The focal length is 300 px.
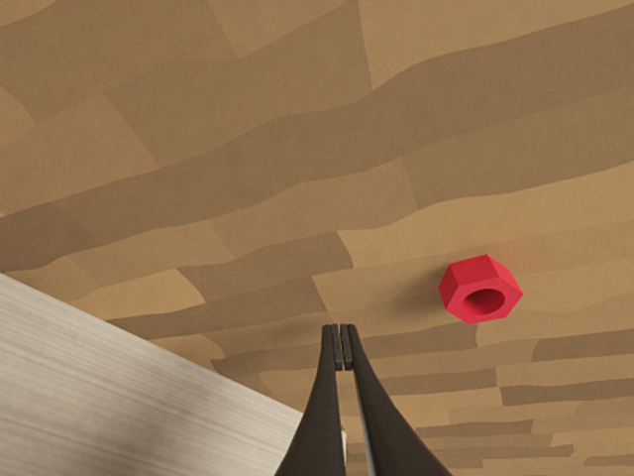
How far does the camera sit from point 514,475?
8.16 inches

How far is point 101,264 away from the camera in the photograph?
110 mm

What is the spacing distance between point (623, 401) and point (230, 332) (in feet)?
0.594

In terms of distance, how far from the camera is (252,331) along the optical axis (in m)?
0.129

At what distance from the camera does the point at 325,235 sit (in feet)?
0.310

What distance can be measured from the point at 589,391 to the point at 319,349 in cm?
12.3

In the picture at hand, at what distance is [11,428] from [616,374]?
22.5 cm

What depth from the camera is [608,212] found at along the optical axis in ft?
0.270

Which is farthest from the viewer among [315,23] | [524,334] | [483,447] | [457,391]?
[483,447]

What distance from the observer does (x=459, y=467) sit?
206mm

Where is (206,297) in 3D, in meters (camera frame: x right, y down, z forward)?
(-0.042, 0.023, 0.117)

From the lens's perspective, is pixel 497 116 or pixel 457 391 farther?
pixel 457 391

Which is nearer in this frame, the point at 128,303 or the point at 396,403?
the point at 128,303

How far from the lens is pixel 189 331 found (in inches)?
5.20

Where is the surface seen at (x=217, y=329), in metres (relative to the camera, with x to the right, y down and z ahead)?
(-0.042, 0.039, 0.130)

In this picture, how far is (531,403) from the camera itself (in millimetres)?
147

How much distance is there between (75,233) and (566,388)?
0.208 meters

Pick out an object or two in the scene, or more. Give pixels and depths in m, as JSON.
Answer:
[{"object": "nut", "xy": [480, 300], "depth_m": 0.100}]
